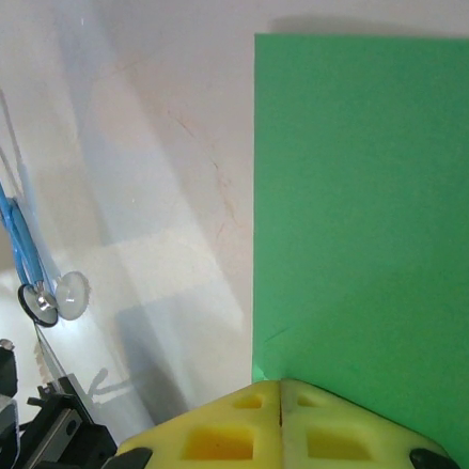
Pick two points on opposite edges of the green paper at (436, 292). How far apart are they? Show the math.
Actual size ≈ 5.8 cm
Endpoints: (435, 439), (439, 39)
Apparent size = √((439 - 435)² + (439 - 39)²) = 400 px
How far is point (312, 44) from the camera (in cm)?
6.6
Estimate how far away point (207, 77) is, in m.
0.092
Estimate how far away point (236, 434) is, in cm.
7.2
